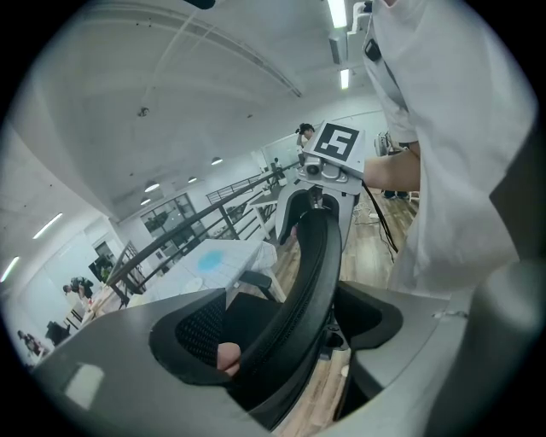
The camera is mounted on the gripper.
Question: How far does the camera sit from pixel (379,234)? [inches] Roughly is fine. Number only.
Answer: 61

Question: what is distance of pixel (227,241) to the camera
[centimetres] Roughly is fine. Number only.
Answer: 109

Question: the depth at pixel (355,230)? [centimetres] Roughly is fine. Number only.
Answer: 182

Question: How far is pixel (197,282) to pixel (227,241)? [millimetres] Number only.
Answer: 444

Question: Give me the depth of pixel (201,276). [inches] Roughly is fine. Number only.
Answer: 30

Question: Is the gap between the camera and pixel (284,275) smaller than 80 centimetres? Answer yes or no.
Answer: no

